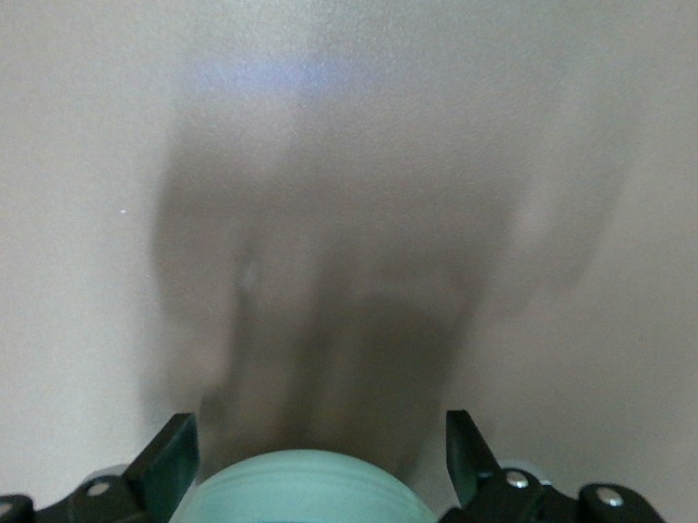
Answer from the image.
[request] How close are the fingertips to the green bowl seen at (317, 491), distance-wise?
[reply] Approx. 1.2 in
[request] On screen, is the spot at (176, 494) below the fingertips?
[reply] Yes
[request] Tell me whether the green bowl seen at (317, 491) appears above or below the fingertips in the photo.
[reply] Below
